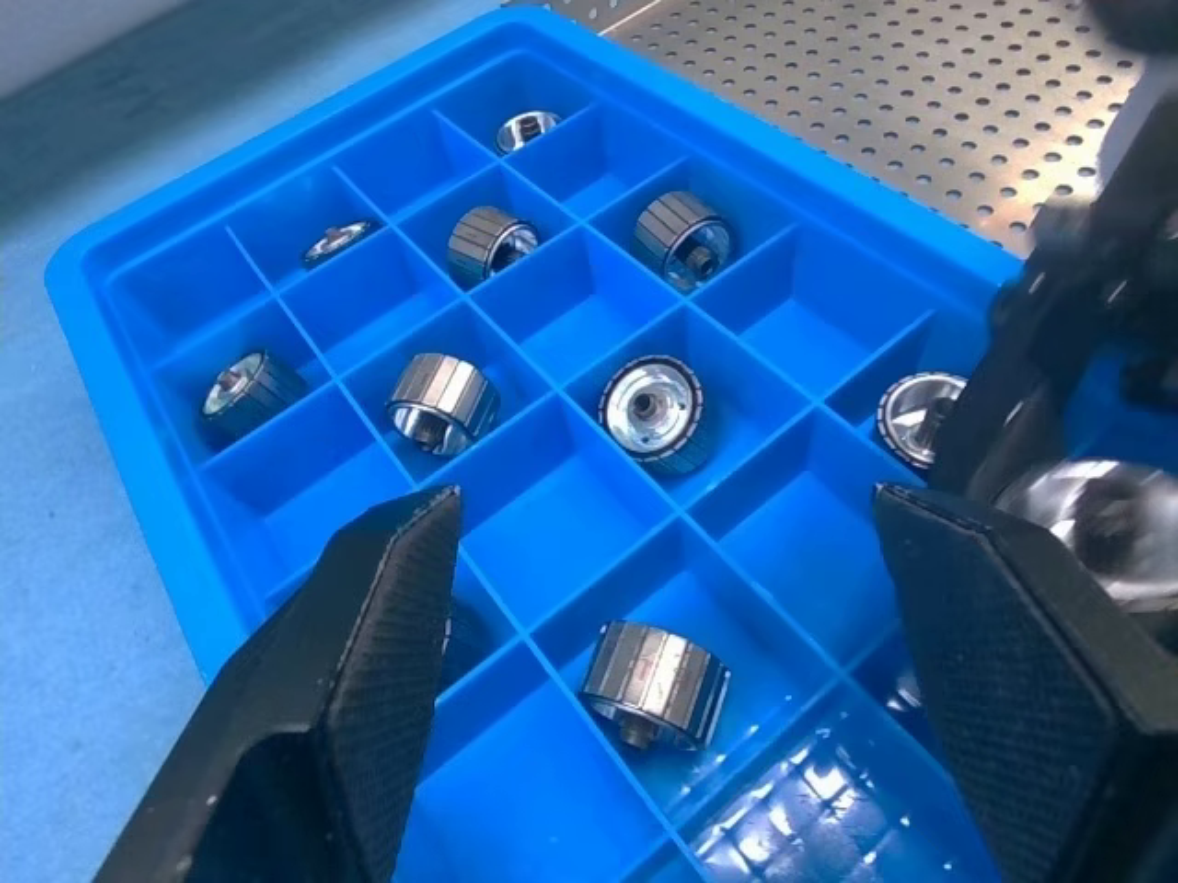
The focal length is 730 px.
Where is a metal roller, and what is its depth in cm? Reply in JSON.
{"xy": [444, 405], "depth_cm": 23.0}
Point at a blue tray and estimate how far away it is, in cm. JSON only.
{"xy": [853, 801], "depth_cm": 17.2}
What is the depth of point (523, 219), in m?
0.292
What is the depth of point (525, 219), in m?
0.292
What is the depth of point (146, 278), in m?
0.282
